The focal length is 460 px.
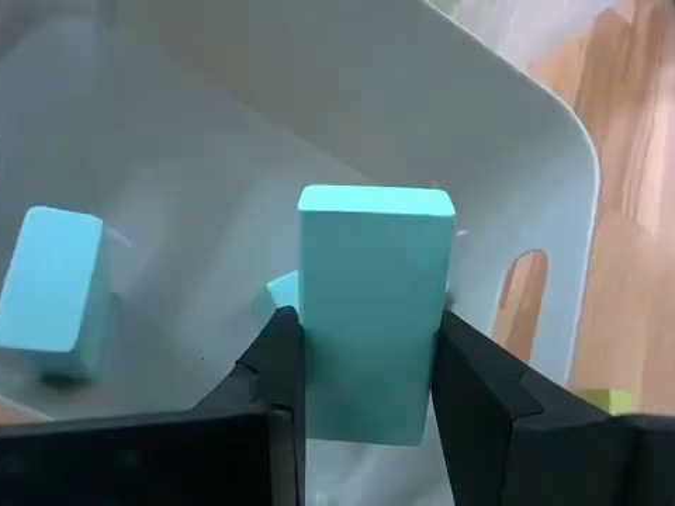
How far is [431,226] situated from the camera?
85mm

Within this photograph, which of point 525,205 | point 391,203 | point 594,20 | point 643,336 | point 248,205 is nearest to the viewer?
point 391,203

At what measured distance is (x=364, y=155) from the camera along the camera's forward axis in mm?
192

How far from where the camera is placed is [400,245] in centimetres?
8.7

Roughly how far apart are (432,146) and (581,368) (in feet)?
0.43

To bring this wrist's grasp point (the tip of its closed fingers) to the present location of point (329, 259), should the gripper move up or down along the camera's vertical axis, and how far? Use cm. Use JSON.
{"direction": "up", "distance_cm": 1.9}

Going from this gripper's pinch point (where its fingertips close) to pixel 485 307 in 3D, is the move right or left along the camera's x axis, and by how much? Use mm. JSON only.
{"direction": "right", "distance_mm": 37}

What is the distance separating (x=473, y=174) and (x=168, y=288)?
11.8cm

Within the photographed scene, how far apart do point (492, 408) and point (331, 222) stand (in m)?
0.04

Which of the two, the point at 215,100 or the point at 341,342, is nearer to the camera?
the point at 341,342

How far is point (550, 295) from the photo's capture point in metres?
0.12

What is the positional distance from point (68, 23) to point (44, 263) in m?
0.12

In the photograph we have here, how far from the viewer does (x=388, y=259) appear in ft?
0.29

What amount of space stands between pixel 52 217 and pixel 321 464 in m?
0.11

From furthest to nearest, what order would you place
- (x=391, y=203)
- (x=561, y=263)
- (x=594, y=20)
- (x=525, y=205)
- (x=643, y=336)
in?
(x=594, y=20), (x=643, y=336), (x=525, y=205), (x=561, y=263), (x=391, y=203)

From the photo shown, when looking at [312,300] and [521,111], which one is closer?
[312,300]

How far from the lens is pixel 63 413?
0.13m

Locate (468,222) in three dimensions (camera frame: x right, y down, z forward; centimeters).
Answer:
(5.0, -1.2, 17.4)

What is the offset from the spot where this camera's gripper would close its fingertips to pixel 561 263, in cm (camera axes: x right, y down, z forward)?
(5.2, -1.7, 1.7)

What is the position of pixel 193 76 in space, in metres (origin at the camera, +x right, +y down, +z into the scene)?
(-0.056, -0.069, 0.179)

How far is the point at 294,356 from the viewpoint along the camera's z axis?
0.08m

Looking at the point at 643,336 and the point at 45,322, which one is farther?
the point at 643,336

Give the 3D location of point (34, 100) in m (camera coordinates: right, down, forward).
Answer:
(-0.102, -0.051, 0.154)

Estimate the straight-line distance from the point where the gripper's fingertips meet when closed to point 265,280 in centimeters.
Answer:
6.8

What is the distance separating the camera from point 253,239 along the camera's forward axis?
0.17m

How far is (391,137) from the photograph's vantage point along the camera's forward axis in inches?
7.15

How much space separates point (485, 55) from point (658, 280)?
19.5cm
